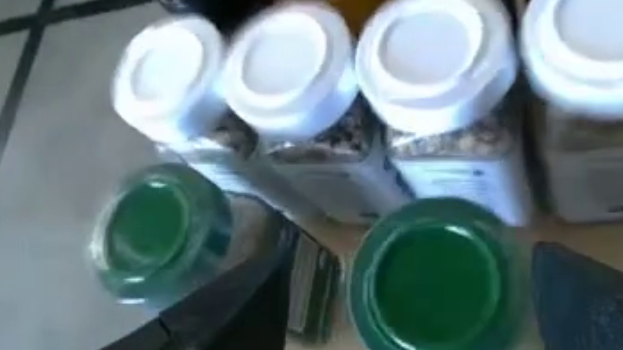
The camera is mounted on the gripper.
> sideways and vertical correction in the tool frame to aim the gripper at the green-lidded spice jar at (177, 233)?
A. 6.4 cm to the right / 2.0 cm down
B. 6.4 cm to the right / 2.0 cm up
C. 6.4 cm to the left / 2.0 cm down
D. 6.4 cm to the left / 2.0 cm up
C.
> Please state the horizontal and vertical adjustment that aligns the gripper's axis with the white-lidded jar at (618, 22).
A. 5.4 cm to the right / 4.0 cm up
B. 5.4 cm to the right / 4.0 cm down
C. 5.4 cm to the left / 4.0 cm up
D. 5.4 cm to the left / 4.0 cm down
A.
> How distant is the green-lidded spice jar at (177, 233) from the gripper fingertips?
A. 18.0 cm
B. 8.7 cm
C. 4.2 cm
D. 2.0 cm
B.
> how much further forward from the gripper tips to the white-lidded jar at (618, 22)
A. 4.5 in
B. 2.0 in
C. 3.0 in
B.
